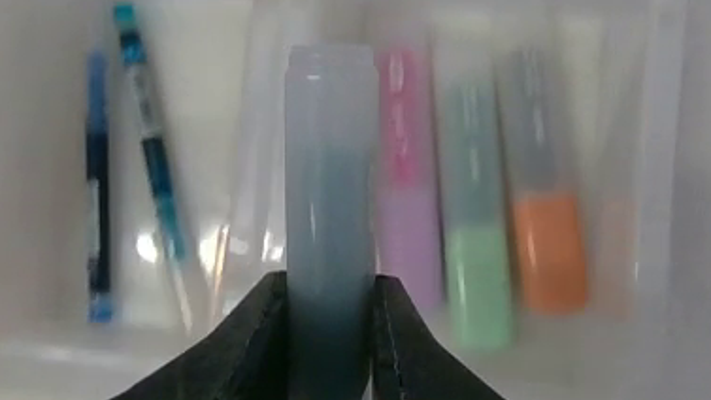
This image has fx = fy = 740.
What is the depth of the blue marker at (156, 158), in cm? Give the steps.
Physical size ~ 14.0 cm
Endpoints: (117, 4), (199, 322)
Size in pixels = sqrt((199 - 117)**2 + (322 - 4)**2) = 328 px
Distance from the camera = focal length * physical size / size in pixels = 740 * 14.0 / 328 = 31.6 cm
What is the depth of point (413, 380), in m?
0.090
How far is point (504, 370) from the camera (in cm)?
28.7
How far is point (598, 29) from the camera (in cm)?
29.2
